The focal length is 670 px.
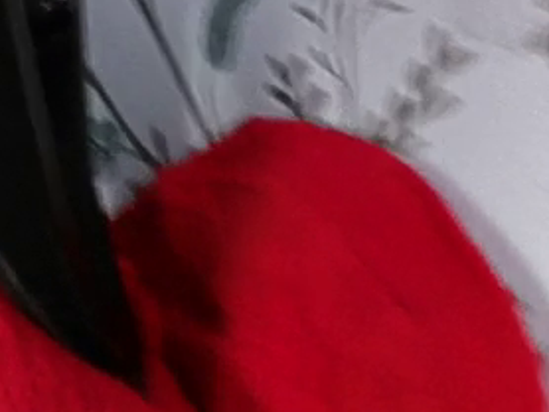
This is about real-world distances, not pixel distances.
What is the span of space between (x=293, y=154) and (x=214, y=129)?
2.3cm

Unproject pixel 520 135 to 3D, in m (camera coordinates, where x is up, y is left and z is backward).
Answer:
(0.012, -0.041, -0.106)

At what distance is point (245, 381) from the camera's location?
0.100m

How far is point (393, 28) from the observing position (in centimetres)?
11.9

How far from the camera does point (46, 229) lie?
0.076 metres

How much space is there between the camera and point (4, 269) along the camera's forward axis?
7.7 cm

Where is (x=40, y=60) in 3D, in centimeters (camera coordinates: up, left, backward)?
(2.0, 3.0, -8.4)

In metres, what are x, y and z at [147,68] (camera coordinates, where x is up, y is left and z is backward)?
(0.029, 0.026, -0.137)

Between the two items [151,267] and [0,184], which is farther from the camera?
[151,267]

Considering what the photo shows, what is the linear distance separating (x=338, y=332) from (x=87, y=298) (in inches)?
1.48

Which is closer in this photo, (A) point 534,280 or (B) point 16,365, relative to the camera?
(B) point 16,365

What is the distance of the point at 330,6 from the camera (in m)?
0.125

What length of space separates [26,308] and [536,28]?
0.094 m

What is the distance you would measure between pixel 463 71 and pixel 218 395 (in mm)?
67

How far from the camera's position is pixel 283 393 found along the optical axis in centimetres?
9.8

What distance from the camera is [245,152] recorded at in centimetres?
11.3

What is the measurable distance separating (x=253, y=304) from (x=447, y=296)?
30 mm

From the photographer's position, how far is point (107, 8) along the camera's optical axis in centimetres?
14.6

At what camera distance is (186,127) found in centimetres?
13.0
